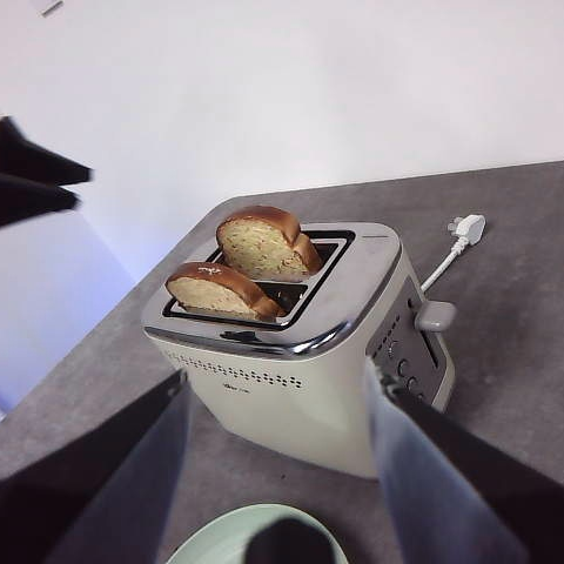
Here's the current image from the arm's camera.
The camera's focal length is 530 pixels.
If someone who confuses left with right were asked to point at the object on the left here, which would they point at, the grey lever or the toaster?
The grey lever.
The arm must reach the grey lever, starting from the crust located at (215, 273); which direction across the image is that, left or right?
Right.
